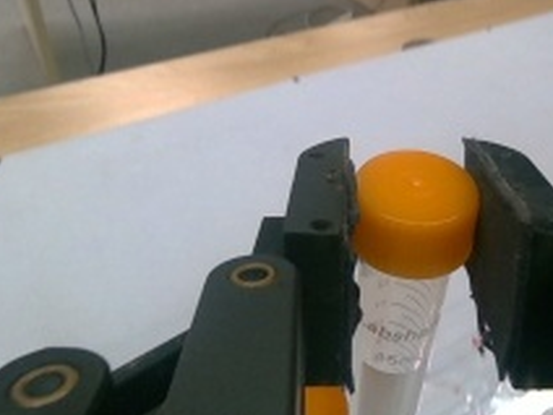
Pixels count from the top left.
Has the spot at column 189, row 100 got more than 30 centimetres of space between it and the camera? Yes
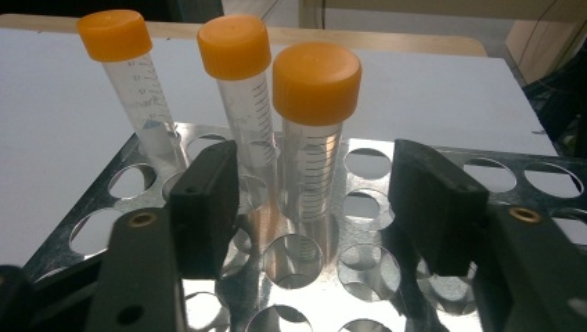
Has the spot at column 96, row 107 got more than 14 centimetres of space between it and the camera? Yes
